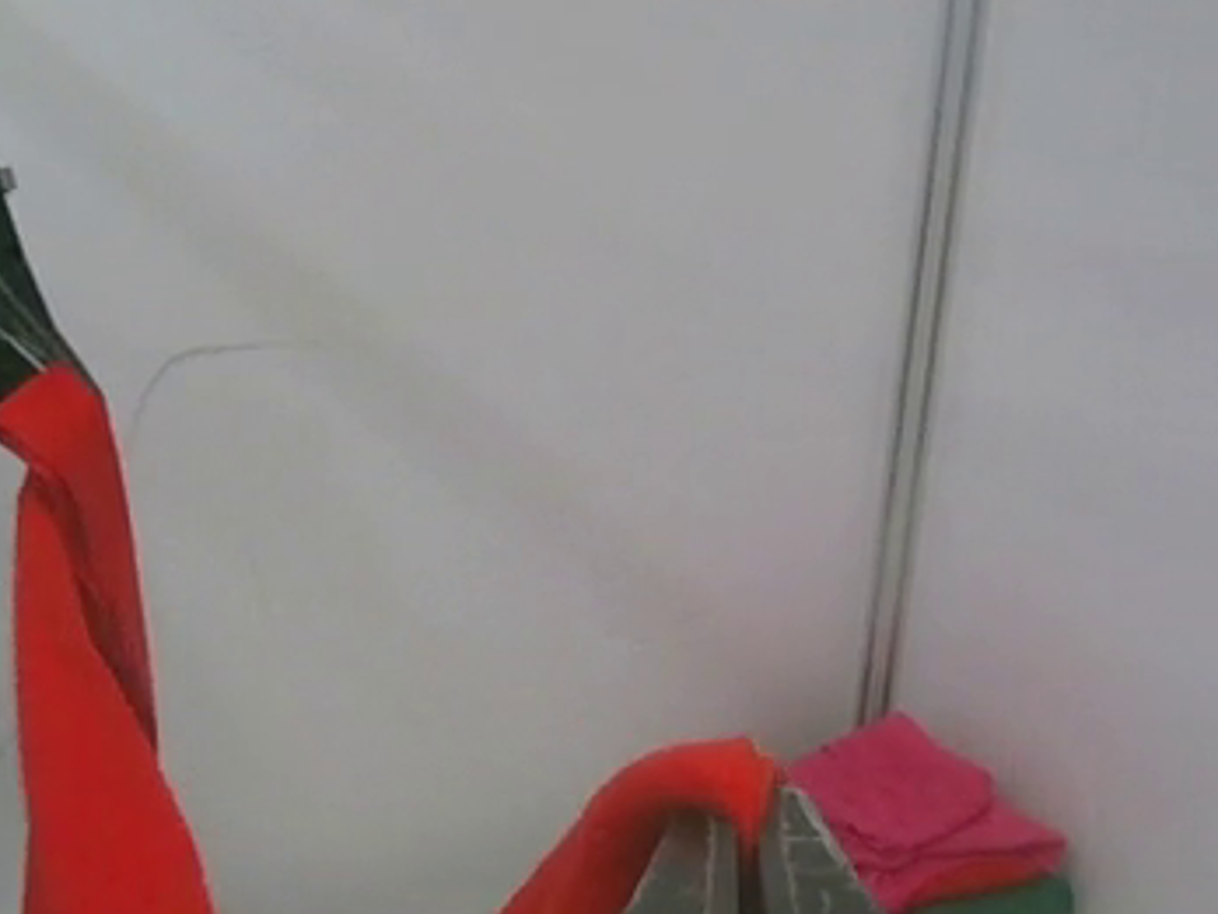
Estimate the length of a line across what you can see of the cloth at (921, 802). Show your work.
Physical size ≈ 17.0 cm
Edges: (867, 725), (984, 891)
Apparent size = √((984 − 867)² + (891 − 725)²) = 203 px
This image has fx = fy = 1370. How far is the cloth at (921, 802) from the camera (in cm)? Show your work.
Distance = focal length × physical size ÷ apparent size = 1370 × 17.0 ÷ 203 = 114.7 cm
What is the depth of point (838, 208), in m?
1.05
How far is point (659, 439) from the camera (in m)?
1.05
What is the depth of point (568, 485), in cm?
101.7
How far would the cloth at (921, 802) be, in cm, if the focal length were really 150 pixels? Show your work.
Distance = focal length × physical size ÷ apparent size = 150 × 17.0 ÷ 203 = 12.6 cm
